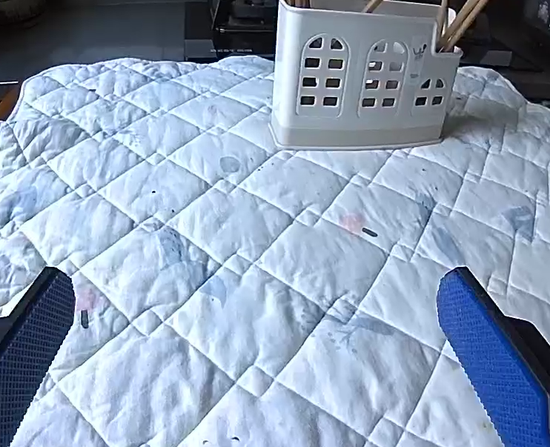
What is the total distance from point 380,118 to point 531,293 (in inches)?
9.10

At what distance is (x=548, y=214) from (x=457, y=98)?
0.848ft

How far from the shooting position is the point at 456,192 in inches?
16.23

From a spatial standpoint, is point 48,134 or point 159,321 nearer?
point 159,321

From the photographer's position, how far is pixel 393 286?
315 millimetres

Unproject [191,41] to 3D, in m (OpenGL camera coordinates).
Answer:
(-0.148, 0.321, -0.757)

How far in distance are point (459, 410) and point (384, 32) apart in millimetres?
320

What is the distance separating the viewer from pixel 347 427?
230 mm

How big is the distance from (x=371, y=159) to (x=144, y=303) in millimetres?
268

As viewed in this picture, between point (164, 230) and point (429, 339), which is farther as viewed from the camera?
point (164, 230)

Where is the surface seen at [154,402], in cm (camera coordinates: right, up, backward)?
(-6.4, -10.1, -23.3)

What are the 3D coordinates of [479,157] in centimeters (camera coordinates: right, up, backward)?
(22.7, 6.6, -46.6)

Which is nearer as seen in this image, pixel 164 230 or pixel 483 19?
pixel 164 230

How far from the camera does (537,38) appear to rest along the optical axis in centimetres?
96.2

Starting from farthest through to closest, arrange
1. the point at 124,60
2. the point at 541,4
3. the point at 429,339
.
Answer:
the point at 541,4, the point at 124,60, the point at 429,339

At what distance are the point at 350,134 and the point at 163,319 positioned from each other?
271mm

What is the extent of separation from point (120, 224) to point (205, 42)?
0.520 m

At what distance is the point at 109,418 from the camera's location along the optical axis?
0.726ft

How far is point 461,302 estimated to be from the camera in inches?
4.16

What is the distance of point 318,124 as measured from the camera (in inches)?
17.37

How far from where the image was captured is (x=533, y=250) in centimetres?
35.1

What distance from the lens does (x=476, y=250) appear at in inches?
13.74

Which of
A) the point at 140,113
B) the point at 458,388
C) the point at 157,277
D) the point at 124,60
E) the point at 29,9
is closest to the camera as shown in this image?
the point at 458,388
